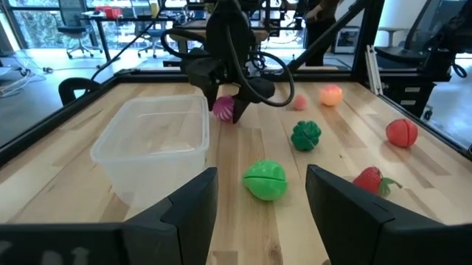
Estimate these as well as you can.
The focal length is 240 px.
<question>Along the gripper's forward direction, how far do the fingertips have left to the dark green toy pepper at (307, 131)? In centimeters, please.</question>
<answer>about 26 centimeters</answer>
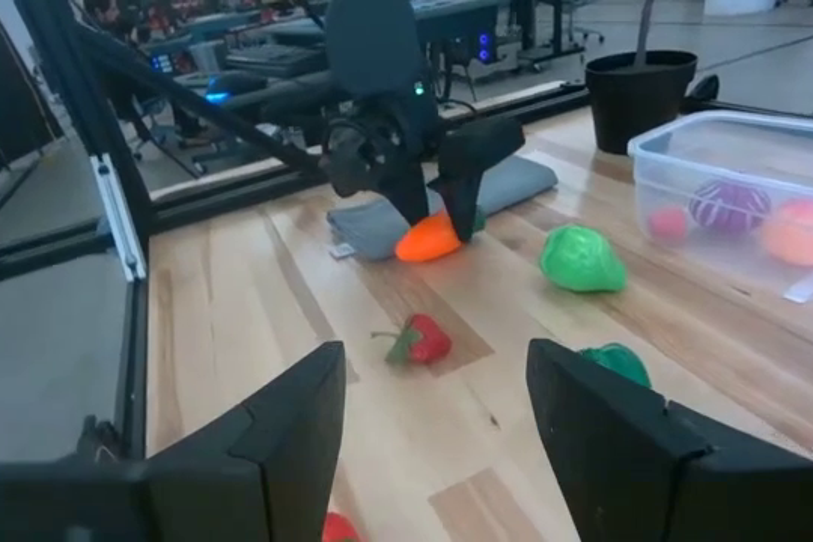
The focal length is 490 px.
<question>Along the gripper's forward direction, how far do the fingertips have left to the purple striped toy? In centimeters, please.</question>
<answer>about 24 centimeters</answer>
